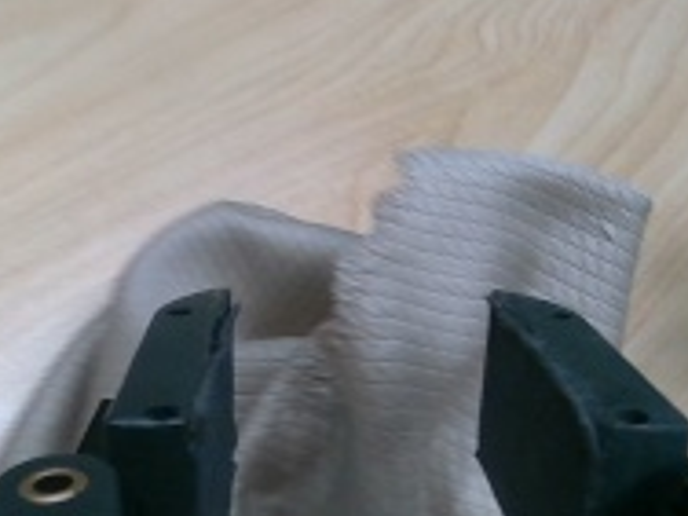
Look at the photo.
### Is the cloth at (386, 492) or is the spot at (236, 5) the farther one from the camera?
The spot at (236, 5) is deeper.

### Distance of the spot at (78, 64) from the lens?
The spot at (78, 64) sits about 23.3 cm away.

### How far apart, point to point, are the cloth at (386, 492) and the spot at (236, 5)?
Close to 19.8 cm.

